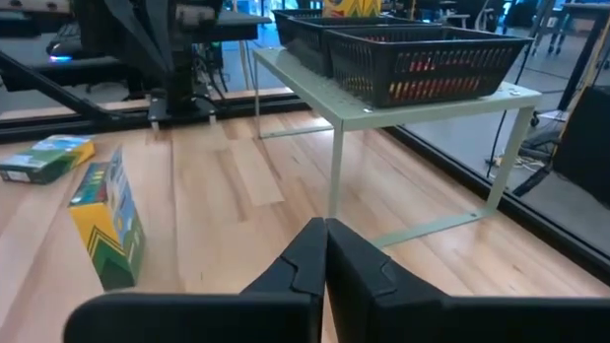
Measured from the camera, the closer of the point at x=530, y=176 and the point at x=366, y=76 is the point at x=366, y=76.
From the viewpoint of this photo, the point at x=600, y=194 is 75 in away.
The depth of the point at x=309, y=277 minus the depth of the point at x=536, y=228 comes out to -12 in.
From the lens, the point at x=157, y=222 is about 15 in away.
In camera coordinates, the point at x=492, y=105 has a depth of 12 in.
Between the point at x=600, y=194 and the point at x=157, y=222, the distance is 97 in.
